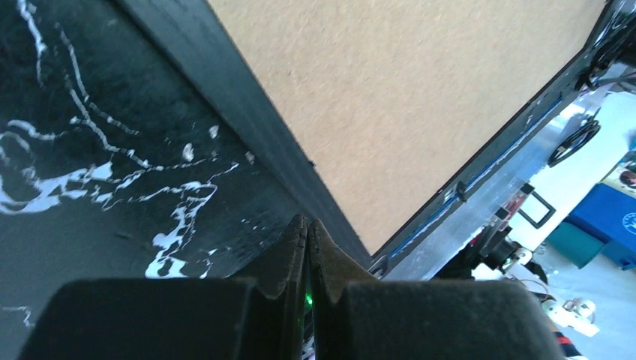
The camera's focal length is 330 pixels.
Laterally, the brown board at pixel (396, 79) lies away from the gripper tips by 46 millimeters to the right.
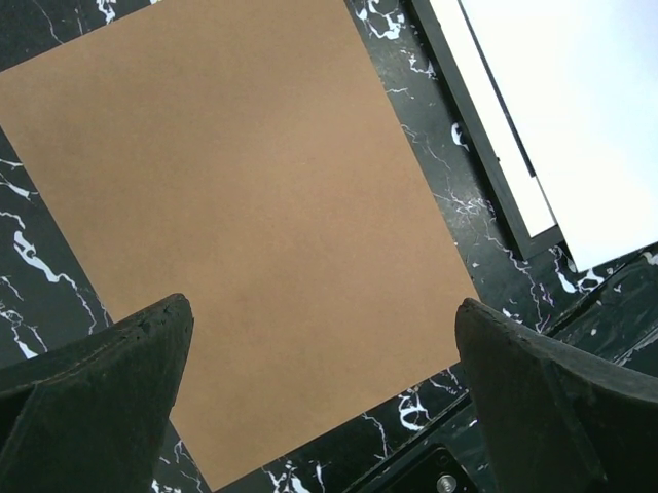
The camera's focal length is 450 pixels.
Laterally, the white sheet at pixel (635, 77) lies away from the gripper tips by 297 millimeters to the right.
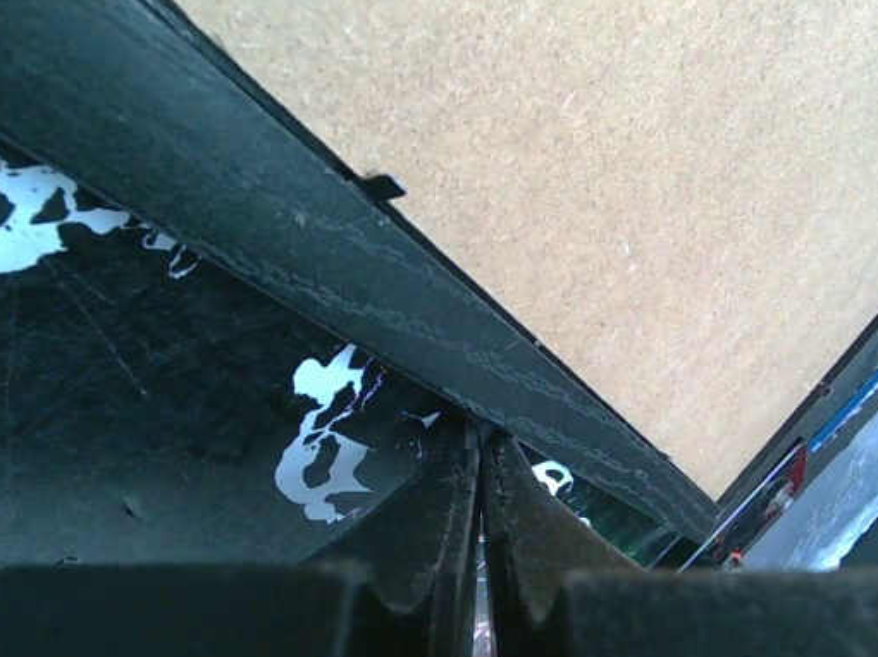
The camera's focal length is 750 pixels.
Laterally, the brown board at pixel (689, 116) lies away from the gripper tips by 36 millimeters to the right.
